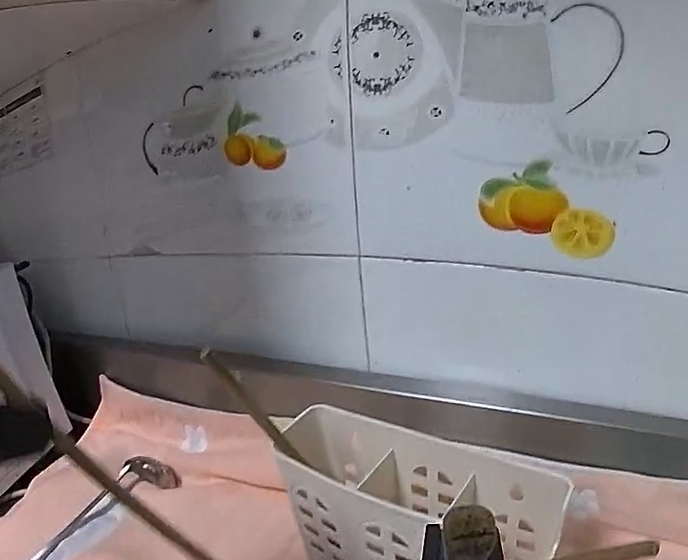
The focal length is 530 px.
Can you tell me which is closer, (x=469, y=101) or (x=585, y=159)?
(x=585, y=159)

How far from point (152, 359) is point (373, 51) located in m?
0.402

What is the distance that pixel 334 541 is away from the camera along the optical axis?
0.336m

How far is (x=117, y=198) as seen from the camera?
0.546m

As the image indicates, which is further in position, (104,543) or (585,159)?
(104,543)

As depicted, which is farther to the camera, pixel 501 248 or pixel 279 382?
pixel 279 382

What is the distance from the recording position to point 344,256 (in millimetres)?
446

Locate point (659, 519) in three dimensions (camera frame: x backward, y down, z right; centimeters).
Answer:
(-34.3, 18.9, 25.7)

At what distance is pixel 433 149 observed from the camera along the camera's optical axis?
0.379 meters

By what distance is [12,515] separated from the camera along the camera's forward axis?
18.86 inches

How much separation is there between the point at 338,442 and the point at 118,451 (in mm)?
348

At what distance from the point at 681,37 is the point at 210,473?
56.8 centimetres

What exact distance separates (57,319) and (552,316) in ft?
2.164

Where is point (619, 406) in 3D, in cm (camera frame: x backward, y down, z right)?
(-37.5, 9.6, 22.1)

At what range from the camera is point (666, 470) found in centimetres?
34.2

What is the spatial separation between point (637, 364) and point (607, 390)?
0.115 feet

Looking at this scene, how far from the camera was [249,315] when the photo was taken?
0.517 meters

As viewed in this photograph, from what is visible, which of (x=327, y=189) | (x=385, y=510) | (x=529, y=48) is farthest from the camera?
(x=327, y=189)

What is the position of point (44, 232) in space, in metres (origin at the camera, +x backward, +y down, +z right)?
(-0.635, -0.087, -0.407)

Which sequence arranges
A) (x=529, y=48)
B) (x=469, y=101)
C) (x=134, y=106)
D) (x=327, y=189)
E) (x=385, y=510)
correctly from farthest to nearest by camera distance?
1. (x=134, y=106)
2. (x=327, y=189)
3. (x=469, y=101)
4. (x=529, y=48)
5. (x=385, y=510)

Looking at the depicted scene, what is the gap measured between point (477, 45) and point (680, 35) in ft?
0.450

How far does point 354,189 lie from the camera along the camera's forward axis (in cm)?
41.9

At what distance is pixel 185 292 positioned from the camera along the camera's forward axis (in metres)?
0.549
